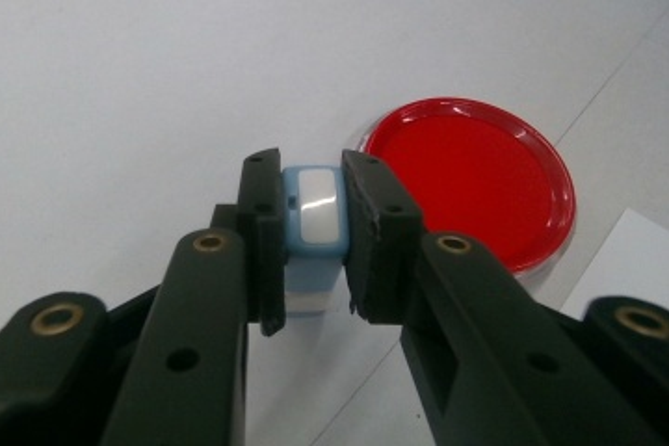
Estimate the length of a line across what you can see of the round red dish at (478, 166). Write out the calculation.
True size ≈ 7.4 cm
Edge pixels: (378, 125), (572, 224)
Size in the image = √((572 − 378)² + (224 − 125)²) = 218 px
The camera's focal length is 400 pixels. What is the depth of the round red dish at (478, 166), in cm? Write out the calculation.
Distance = focal length × true size / size in the image = 400 × 7.4 / 218 = 13.6 cm
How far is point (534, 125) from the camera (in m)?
0.173
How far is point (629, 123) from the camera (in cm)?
17.4
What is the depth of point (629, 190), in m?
0.157
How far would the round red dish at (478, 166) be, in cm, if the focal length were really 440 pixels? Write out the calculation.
Distance = focal length × true size / size in the image = 440 × 7.4 / 218 = 14.9 cm
